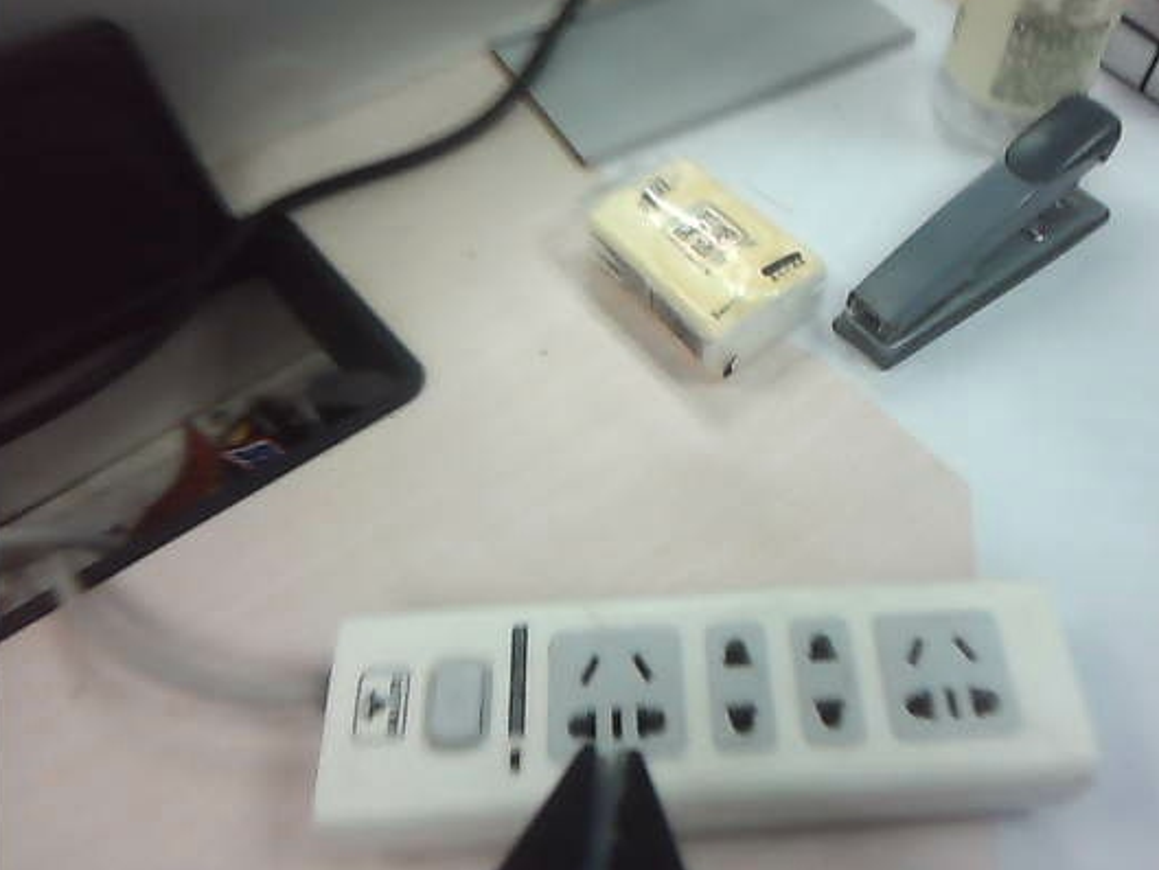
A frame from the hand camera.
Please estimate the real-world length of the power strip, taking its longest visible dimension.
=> 19.5 centimeters
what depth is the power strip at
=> 25.5 centimeters
